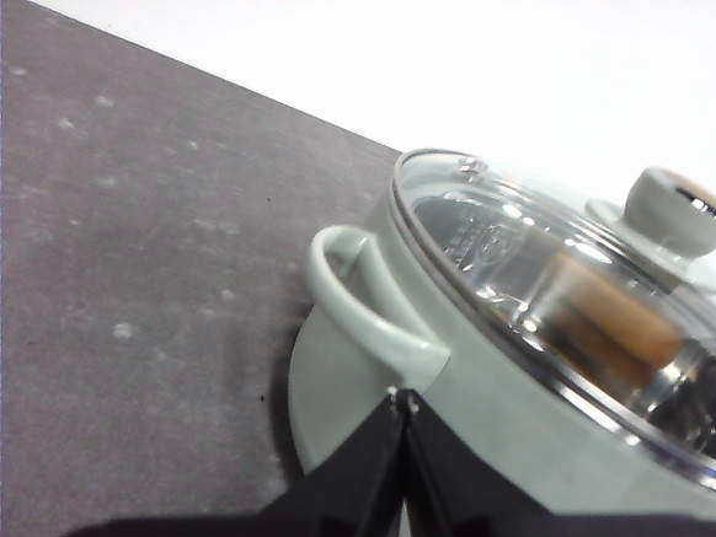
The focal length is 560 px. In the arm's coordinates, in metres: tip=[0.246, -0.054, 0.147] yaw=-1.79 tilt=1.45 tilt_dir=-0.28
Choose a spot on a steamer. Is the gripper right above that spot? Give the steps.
Steamer: at (517, 417)
Going straight down, the gripper lands: below the picture
Gap right in the picture ≈ 0.048 m
Gap up in the picture ≈ 0.035 m
Picture right, in the arm's axes = (cos(yaw), sin(yaw)) = (cos(-1.79), sin(-1.79)) = (-0.217, -0.976)
Picture up, in the arm's axes = (-sin(yaw), cos(yaw)) = (0.976, -0.217)
Move = gap right × picture right + gap up × picture up = 0.048 × (-0.217, -0.976) + 0.035 × (0.976, -0.217) = (0.024, -0.054) m
Goal = tip + move = (0.246, -0.054) + (0.024, -0.054) = (0.270, -0.108) m
Distance to move = √(0.024² + (-0.054)²) = 0.059 m
Lined up (within 0.02 m)? 0.059 ≥ 0.02, so no
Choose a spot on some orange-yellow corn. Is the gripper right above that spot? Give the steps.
Orange-yellow corn: at (602, 323)
Going straight down, the gripper lands: below the picture
Gap right in the picture ≈ 0.138 m
Gap up in the picture ≈ 0.168 m
Picture right, in the arm's axes = (cos(yaw), sin(yaw)) = (cos(-1.79), sin(-1.79)) = (-0.217, -0.976)
Picture up, in the arm's axes = (-sin(yaw), cos(yaw)) = (0.976, -0.217)
Move = gap right × picture right + gap up × picture up = 0.138 × (-0.217, -0.976) + 0.168 × (0.976, -0.217) = (0.134, -0.171) m
Goal = tip + move = (0.246, -0.054) + (0.134, -0.171) = (0.380, -0.225) m
Distance to move = √(0.134² + (-0.171)²) = 0.217 m
Lined up (within 0.02 m)? 0.217 ≥ 0.02, so no
